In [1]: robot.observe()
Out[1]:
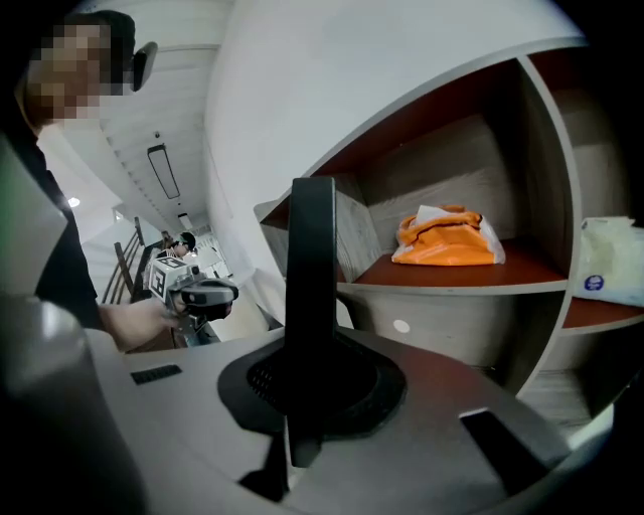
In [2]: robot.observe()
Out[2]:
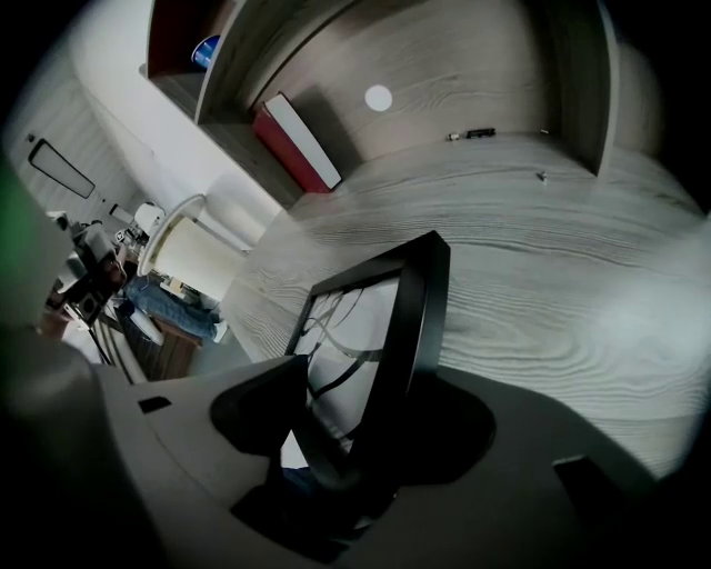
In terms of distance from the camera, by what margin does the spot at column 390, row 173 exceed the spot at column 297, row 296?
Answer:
It's 1.5 inches farther away.
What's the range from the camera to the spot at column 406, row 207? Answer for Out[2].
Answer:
7.7 inches.
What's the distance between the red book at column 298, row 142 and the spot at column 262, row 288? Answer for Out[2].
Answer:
Looks like 11.1 inches.
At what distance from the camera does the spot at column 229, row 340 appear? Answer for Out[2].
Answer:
It's roughly 51.9 inches from the lens.
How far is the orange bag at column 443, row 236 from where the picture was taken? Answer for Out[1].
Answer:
The camera is 7.4 inches from the orange bag at column 443, row 236.
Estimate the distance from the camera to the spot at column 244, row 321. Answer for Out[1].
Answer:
The depth is 37.0 inches.
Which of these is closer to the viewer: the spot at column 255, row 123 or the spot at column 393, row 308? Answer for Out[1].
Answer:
It looks like the spot at column 393, row 308 is nearer.
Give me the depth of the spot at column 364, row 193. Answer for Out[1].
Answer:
It's 12.7 inches away.
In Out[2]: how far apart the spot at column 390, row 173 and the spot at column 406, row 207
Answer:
Best guess: 4.4 inches.
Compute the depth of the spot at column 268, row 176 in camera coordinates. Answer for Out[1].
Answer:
The spot at column 268, row 176 sits about 23.2 inches away.
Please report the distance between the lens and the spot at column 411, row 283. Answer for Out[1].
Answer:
It's 7.5 inches away.
